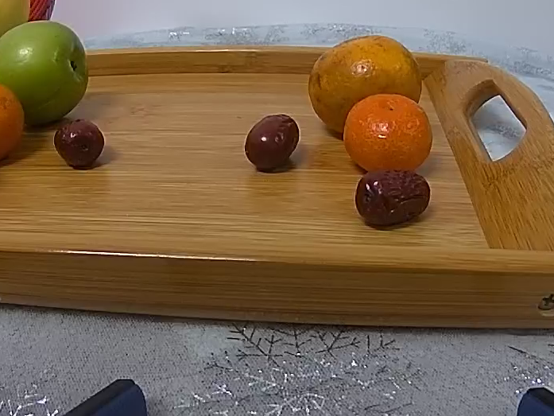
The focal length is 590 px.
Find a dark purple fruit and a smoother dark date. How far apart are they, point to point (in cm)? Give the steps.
Dark purple fruit: at (389, 197), depth ≈ 20.6 cm
Smoother dark date: at (275, 136), depth ≈ 24.2 cm
Gap in the image plane ≈ 5.3 cm
Depth gap = 24.2 - 20.6 = 3.6 cm
Distance = sqrt(gap in the image plane^2 + depth gap^2) = sqrt(5.3^2 + 3.6^2) = 6.4 cm
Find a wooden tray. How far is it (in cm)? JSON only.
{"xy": [156, 250], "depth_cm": 16.4}
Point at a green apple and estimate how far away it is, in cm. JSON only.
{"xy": [36, 60], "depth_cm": 26.4}
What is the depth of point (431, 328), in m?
0.181
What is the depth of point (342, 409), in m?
0.155
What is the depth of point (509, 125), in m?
0.327
